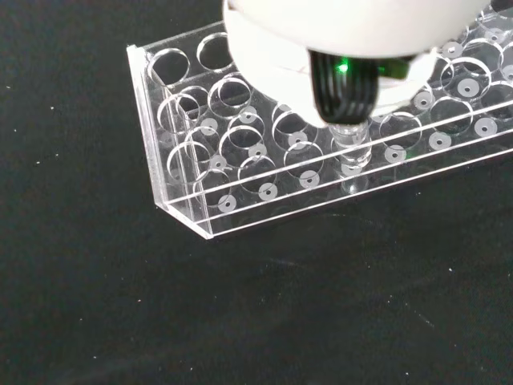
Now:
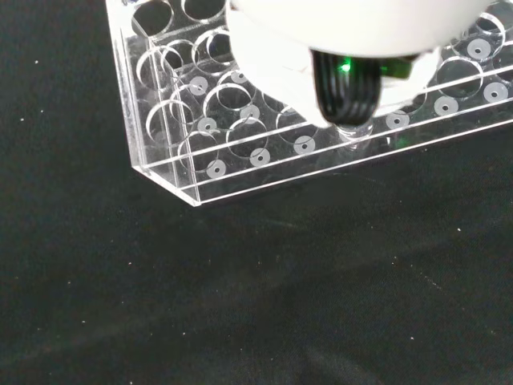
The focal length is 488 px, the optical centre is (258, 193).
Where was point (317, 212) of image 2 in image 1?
[323, 242]
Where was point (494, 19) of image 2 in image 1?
[479, 63]
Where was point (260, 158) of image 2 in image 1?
[267, 192]
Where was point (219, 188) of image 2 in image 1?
[230, 222]
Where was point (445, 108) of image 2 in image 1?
[439, 143]
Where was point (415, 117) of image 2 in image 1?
[412, 152]
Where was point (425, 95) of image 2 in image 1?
[420, 132]
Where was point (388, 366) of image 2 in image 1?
out of view
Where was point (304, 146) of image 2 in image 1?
[309, 180]
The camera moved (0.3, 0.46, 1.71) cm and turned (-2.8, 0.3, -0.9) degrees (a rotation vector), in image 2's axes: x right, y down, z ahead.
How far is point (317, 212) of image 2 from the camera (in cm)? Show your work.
Match in image 1: (323, 242)
Lens distortion: small
Without the rotation = (323, 242) rotated by (2.8, -0.3, 0.9) degrees = (320, 219)
Shift in y = 219 - 212 = 7 px, too small to triangulate
Depth by eye ≈ 24.5 cm
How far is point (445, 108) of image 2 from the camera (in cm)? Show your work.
Match in image 1: (439, 143)
Lens distortion: small
Without the rotation = (439, 143) rotated by (2.8, -0.3, 0.9) degrees = (438, 122)
Shift in y = 122 - 108 = 14 px
Pixels from centre = 122 - 193 = -71 px
Depth = (focal length · move down - pixels from centre · move ahead) / shift = (488 · 0.46 - (-71) · 1.71) / 14 = (224.48 - (-121.41)) / 14 = 345.89 / 14 = 24.7 cm
